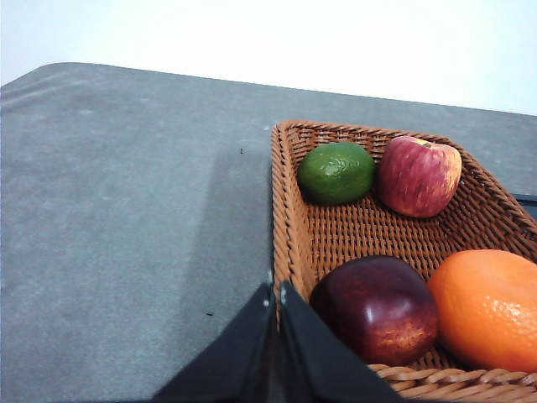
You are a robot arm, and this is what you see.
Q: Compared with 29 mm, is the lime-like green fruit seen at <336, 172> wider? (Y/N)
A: Y
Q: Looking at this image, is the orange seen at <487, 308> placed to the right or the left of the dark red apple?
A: right
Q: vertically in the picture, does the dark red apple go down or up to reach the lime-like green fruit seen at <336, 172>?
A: up
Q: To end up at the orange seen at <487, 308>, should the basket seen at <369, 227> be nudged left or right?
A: right
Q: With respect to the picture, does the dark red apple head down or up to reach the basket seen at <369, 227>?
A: up
